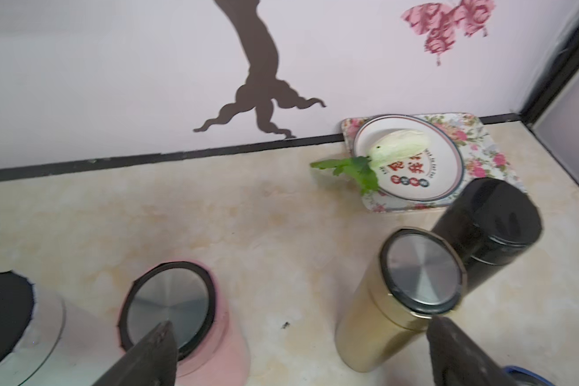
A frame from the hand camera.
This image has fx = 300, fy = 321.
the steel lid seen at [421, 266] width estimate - 5.7 centimetres
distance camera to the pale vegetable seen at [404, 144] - 52.1 centimetres
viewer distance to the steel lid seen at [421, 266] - 20.9 centimetres
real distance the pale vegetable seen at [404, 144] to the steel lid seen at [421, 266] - 34.4 centimetres
